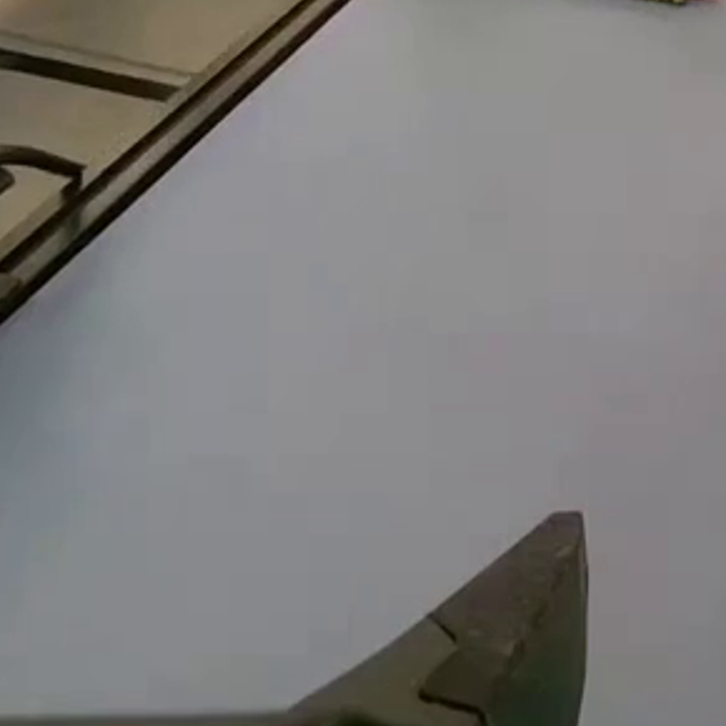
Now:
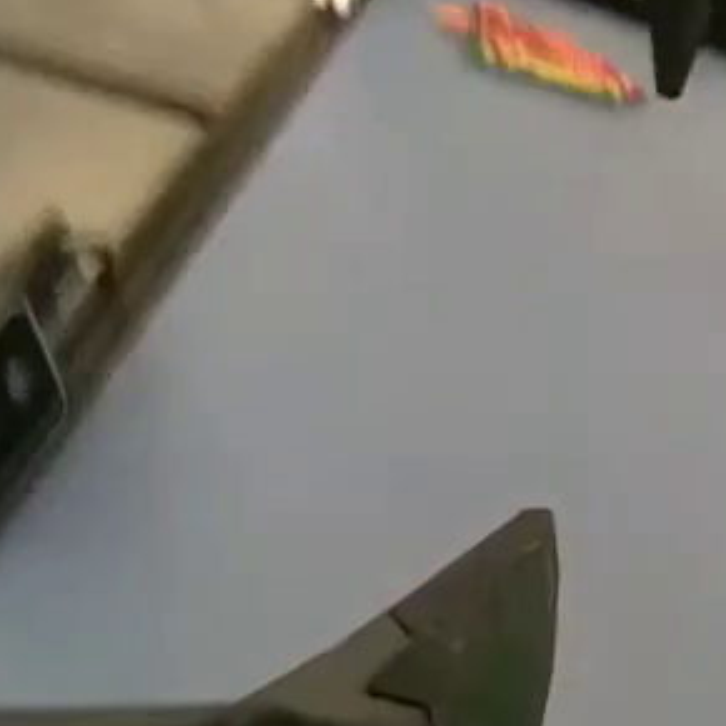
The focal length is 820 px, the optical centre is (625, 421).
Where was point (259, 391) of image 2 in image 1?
[192, 299]
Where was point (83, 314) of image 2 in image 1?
[39, 222]
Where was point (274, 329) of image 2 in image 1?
[227, 238]
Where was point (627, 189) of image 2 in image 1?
[676, 86]
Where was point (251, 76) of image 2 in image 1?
[276, 9]
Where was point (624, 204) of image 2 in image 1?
[669, 101]
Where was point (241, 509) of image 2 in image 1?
[135, 415]
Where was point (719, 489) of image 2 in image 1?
out of view
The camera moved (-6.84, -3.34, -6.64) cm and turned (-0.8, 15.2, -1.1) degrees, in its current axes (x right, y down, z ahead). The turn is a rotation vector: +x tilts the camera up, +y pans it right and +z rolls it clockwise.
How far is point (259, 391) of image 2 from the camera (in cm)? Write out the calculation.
In image 1: (192, 299)
Lens distortion: small
With the camera's turn undone = (192, 299) rotated by (0.8, -15.2, 1.1) degrees = (-139, 248)
Parallax in x = -139 - 259 = -398 px
Pixels from centre = -139 - 625 = -764 px
Depth = (focal length × move right - pixels from centre × move ahead) / parallax = (820 × (-6.84) - (-764) × (-6.64)) / (-398) = (-5608.8 - 5072.96) / (-398) = -10681.76 / (-398) = 26.8 cm
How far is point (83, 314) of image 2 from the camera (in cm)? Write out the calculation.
In image 1: (39, 222)
Lens distortion: too large to triangulate
Depth ≈ 26.2 cm
